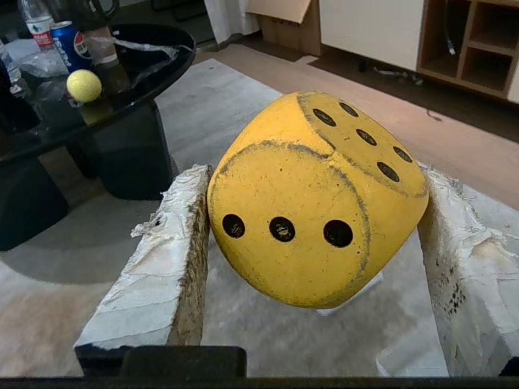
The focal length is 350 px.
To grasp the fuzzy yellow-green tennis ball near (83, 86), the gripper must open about 7 centimetres.
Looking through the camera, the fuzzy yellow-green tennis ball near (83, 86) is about 72 centimetres away.
